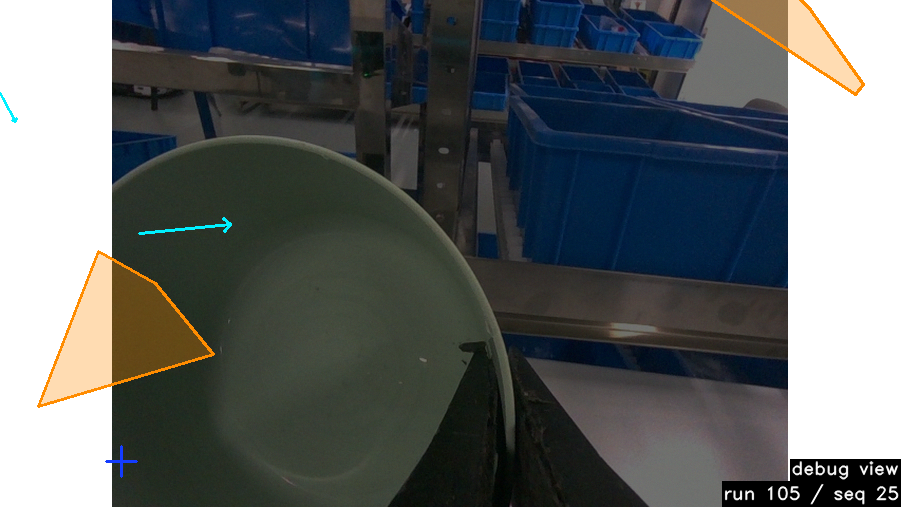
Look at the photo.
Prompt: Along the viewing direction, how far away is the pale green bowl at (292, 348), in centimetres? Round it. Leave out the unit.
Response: 13

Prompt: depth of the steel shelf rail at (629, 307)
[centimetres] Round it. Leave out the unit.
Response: 49

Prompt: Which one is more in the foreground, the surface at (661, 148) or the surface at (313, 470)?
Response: surface at (313, 470)

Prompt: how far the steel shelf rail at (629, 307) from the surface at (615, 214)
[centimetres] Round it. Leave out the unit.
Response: 11

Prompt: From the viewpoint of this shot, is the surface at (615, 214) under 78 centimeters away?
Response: Yes.

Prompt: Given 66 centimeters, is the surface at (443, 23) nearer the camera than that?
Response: Yes.

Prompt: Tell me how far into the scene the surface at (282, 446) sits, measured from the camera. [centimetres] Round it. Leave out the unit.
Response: 13

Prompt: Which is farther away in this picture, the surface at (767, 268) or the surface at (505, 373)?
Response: surface at (767, 268)

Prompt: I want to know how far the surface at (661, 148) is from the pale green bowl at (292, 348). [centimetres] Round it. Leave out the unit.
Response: 41

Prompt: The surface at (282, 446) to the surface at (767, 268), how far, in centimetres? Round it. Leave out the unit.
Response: 54

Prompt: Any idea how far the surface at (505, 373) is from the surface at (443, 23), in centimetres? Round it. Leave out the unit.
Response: 46

